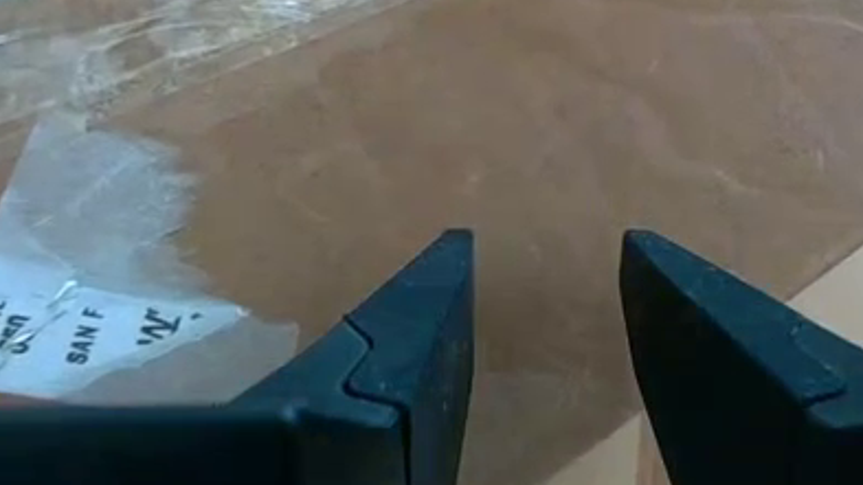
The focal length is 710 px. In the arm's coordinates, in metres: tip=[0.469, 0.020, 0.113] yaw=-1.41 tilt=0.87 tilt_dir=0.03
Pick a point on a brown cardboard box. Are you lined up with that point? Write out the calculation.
Brown cardboard box: pixel (569, 27)
Spot straight below the gripper: (471, 392)
Gap right in the image ≈ 0.033 m
Gap up in the image ≈ 0.127 m
Image right, in the arm's axes = (cos(yaw), sin(yaw)) = (cos(-1.41), sin(-1.41)) = (0.160, -0.987)
Image up, in the arm's axes = (-sin(yaw), cos(yaw)) = (0.987, 0.160)
Move = gap right × image right + gap up × image up = 0.033 × (0.160, -0.987) + 0.127 × (0.987, 0.160) = (0.131, -0.012) m
Target = tip + move = (0.469, 0.020) + (0.131, -0.012) = (0.600, 0.008) m
Distance to move = √(0.131² + (-0.012)²) = 0.132 m
Lined up (within 0.02 m)? 0.132 ≥ 0.02, so no
